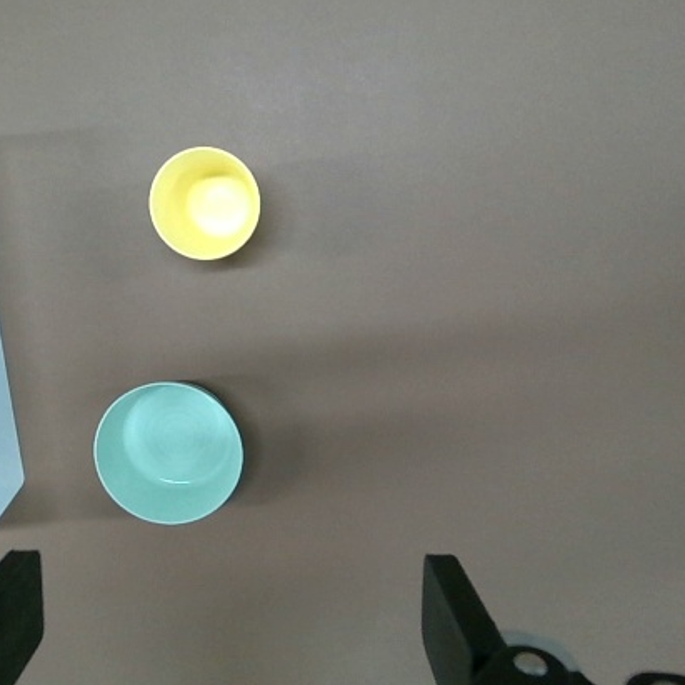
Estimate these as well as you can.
(1) Is the bowl at (165,442) leftwards compared to the claw?
Solution: yes
(2) Report the depth value at the bowl at (165,442).
Solution: Depth: 56.4cm.
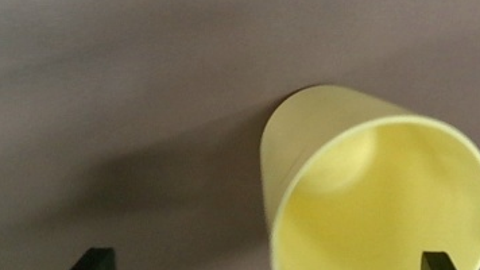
(3) Is the cup leftwards compared to the claw?
Solution: no
(4) Report the depth value at the cup.
Solution: Depth: 24.1cm.
